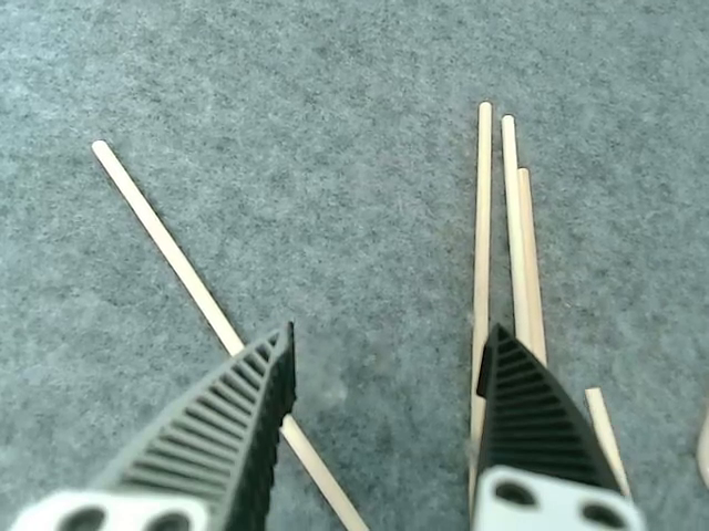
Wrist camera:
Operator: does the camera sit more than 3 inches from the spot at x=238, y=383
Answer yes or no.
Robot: Yes
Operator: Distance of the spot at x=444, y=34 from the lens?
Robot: 9.5 inches
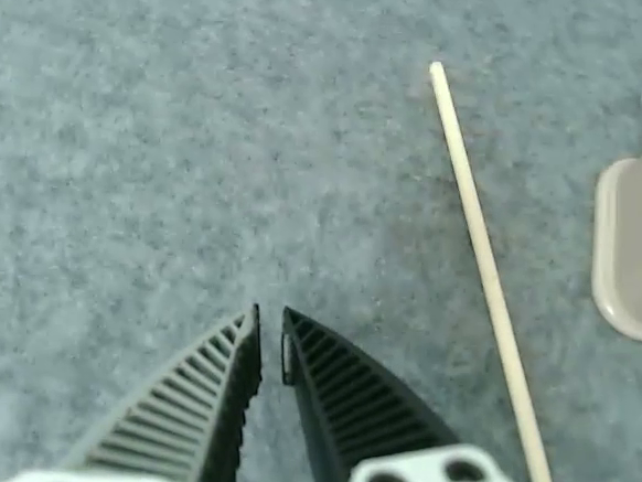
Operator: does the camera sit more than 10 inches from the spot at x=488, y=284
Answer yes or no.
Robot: No
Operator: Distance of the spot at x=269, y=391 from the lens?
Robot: 6.2 inches
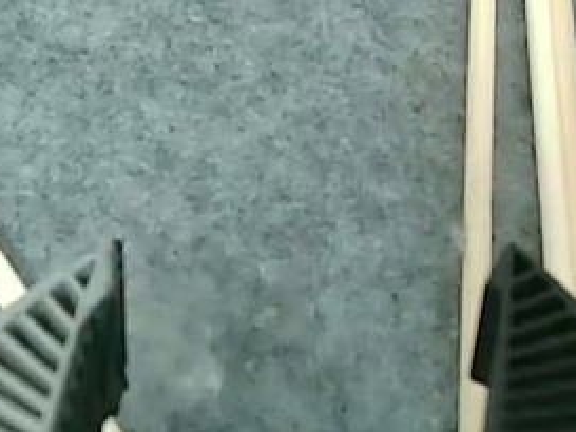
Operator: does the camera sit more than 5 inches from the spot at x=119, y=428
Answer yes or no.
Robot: Yes
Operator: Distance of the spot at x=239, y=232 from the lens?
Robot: 7.4 inches
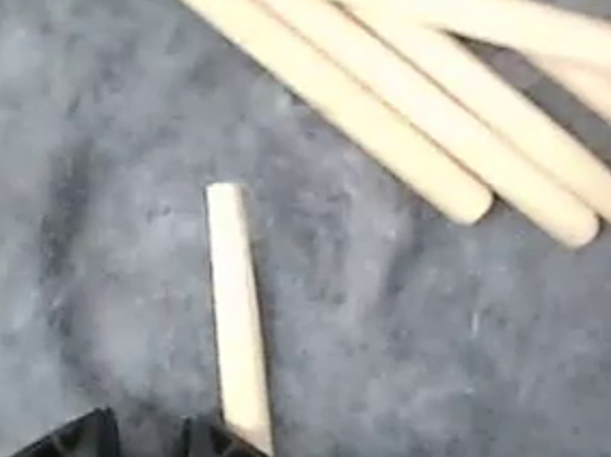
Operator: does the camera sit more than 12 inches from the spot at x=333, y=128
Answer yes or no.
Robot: No
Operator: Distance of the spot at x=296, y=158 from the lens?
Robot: 5.0 inches
